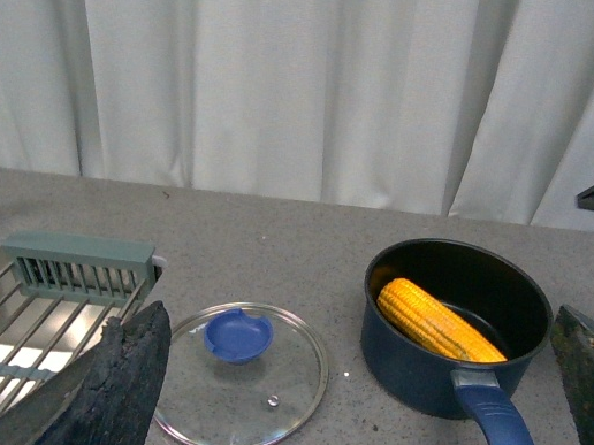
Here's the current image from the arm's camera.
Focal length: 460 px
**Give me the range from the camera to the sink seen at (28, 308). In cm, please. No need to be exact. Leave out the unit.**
61

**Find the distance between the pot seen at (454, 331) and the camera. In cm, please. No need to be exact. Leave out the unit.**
41

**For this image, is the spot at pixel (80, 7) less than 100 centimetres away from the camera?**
yes

